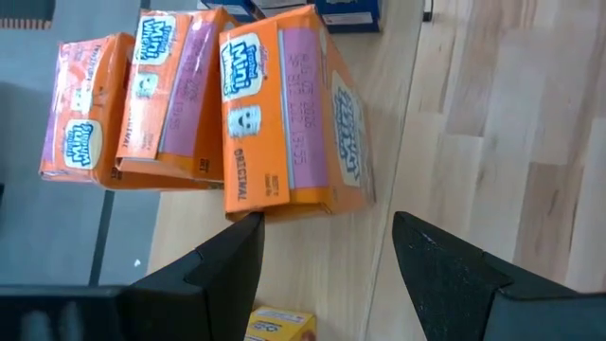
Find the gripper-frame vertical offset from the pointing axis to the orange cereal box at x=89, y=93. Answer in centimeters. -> up 4.2 centimeters
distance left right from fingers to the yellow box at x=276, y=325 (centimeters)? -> left 2.9 centimeters
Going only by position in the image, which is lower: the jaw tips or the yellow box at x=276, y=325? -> the yellow box at x=276, y=325
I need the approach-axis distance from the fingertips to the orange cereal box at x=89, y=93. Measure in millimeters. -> ~45 millimeters
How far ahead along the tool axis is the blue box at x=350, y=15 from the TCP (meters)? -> ~0.127 meters
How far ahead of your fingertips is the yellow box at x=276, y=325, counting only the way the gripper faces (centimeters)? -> ~6.0 centimeters
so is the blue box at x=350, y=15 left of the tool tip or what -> no
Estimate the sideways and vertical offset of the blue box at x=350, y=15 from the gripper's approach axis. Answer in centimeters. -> right 2.0 centimeters / up 8.4 centimeters
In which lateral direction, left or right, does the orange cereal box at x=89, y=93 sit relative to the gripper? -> left
